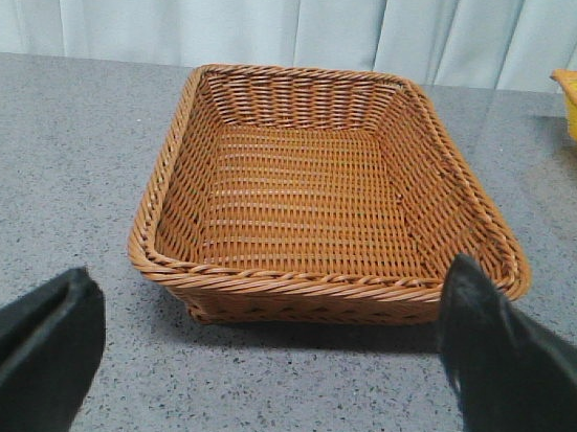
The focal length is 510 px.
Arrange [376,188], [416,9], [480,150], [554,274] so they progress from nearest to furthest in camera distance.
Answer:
[554,274] → [376,188] → [480,150] → [416,9]

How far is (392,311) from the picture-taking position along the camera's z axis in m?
0.311

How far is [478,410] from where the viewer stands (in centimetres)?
9.2

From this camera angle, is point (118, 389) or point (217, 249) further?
point (217, 249)

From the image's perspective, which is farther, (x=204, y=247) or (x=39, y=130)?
(x=39, y=130)

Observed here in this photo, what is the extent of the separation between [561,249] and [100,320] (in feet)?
1.419

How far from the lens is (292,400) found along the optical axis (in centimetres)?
29.9

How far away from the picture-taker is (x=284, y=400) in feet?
0.980

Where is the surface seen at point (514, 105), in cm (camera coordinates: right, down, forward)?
(31.0, -15.2, 70.4)

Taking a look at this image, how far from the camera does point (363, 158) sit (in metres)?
0.518

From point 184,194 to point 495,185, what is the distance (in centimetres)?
31.5

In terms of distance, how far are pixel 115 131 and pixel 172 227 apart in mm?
241

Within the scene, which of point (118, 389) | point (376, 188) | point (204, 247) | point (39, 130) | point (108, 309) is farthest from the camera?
point (39, 130)

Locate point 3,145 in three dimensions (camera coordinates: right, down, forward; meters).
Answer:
(-0.276, -0.068, 0.497)

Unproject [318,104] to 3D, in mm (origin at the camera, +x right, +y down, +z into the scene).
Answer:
(33, -123, 558)

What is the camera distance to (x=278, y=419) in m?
0.288

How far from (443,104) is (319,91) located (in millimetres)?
218

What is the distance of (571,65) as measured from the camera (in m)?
0.747

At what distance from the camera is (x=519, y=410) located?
8.1 cm

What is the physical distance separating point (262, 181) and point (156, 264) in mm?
200

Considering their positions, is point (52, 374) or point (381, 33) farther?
point (381, 33)

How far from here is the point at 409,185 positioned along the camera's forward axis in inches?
17.77

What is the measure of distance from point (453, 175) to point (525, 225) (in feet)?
0.361
